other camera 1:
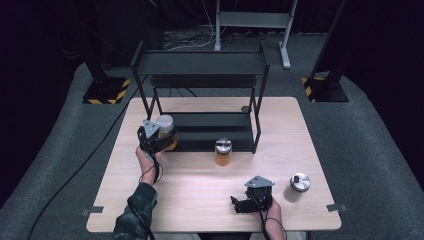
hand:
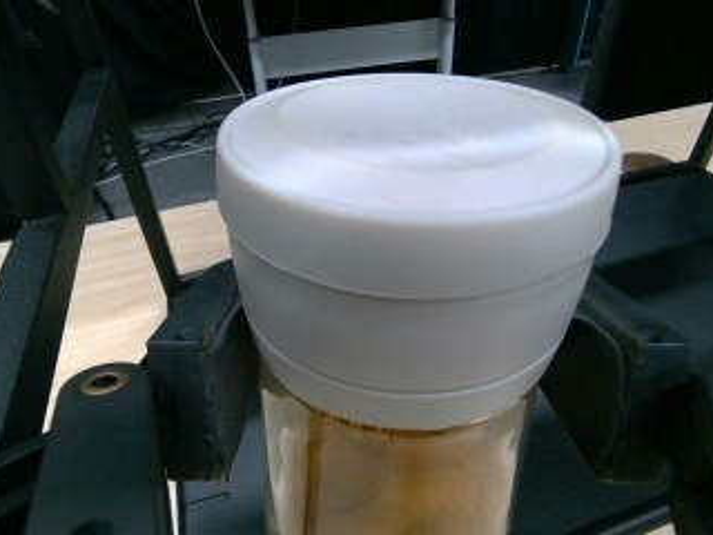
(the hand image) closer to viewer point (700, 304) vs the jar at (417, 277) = jar at (417, 277)
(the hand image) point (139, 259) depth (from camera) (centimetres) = 32.9
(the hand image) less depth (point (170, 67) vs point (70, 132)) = point (70, 132)
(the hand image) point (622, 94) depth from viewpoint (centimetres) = 148.6
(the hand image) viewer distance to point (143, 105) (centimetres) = 192.8
